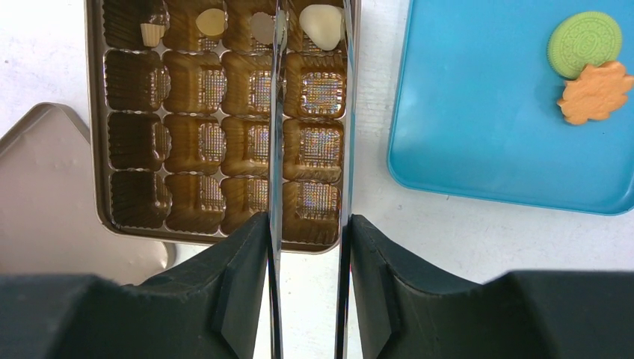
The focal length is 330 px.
- To get closer to the green cookie at [585, 43], which way should the gripper slide sideways in the camera's view, right or left?
1) left
2) right
- 2
- If the green cookie at [585, 43] were nudged toward the picture's centre line, which way would it travel, left or right?
1) left
2) right
- 1
